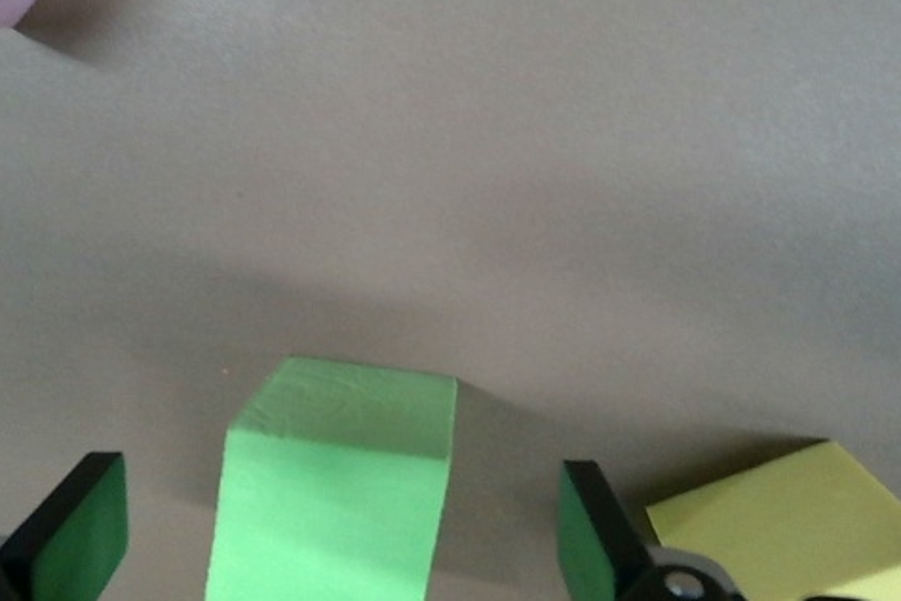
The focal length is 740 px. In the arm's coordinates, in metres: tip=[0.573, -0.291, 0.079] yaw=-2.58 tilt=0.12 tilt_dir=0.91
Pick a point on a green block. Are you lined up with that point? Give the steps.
Green block: at (339, 447)
Spot straight below the gripper: (365, 434)
Offset right in the picture: about -0.006 m
Offset up in the picture: about -0.001 m
Picture right, in the arm's axes = (cos(yaw), sin(yaw)) = (cos(-2.58), sin(-2.58)) = (-0.846, -0.533)
Picture up, in the arm's axes = (-sin(yaw), cos(yaw)) = (0.533, -0.846)
Move = offset right * picture right + offset up * picture up = -0.006 * (-0.846, -0.533) + (-0.001) * (0.533, -0.846) = (0.005, 0.004) m
Target = tip + move = (0.573, -0.291) + (0.005, 0.004) = (0.578, -0.287) m
Length of the move = sqrt(0.005^2 + 0.004^2) = 0.006 m
Lined up (within 0.02 m)? 0.006 < 0.02, so yes
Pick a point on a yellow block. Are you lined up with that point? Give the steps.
Yellow block: at (805, 523)
Spot straight below the gripper: (365, 434)
Offset right in the picture: about 0.122 m
Offset up in the picture: about -0.033 m
Picture right, in the arm's axes = (cos(yaw), sin(yaw)) = (cos(-2.58), sin(-2.58)) = (-0.846, -0.533)
Picture up, in the arm's axes = (-sin(yaw), cos(yaw)) = (0.533, -0.846)
Move = offset right * picture right + offset up * picture up = 0.122 * (-0.846, -0.533) + (-0.033) * (0.533, -0.846) = (-0.121, -0.037) m
Target = tip + move = (0.573, -0.291) + (-0.121, -0.037) = (0.452, -0.328) m
Length of the move = sqrt((-0.121)^2 + (-0.037)^2) = 0.127 m
Lined up (within 0.02 m)? 0.127 >= 0.02, so no
